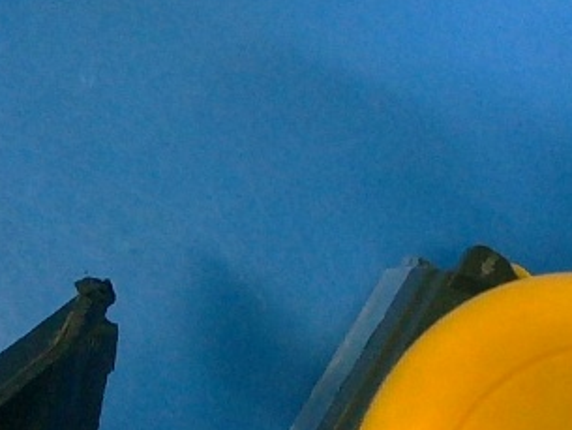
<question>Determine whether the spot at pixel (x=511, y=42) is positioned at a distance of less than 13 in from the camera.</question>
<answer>Yep</answer>
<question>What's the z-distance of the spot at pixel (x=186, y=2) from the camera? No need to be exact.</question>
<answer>5 in</answer>
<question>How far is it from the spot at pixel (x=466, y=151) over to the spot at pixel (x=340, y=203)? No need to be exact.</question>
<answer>1 in</answer>
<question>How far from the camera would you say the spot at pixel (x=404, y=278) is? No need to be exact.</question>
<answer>5 in</answer>
